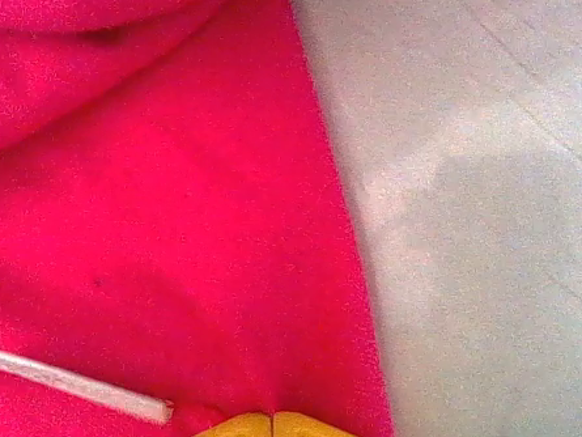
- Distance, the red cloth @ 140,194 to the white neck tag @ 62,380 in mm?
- Just about 43 millimeters.
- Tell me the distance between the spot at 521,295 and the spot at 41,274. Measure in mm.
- Approximately 90 millimeters.
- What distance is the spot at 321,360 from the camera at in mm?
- I'd say 90 millimeters.
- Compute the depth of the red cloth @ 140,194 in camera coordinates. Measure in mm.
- It's roughly 98 millimeters from the lens.
